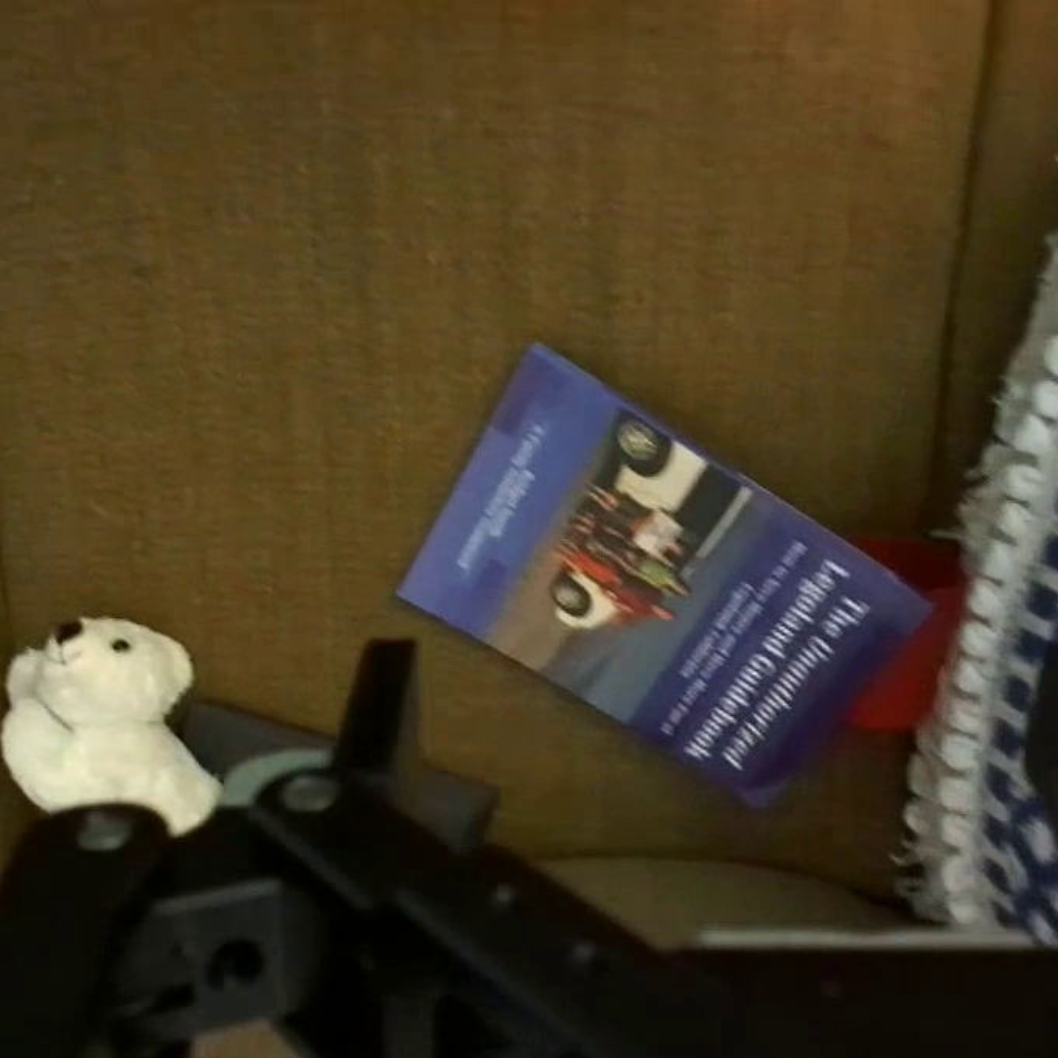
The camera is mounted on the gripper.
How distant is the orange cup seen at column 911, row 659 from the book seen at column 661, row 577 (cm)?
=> 13
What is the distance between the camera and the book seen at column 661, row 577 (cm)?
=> 58
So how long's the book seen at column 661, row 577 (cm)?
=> 23
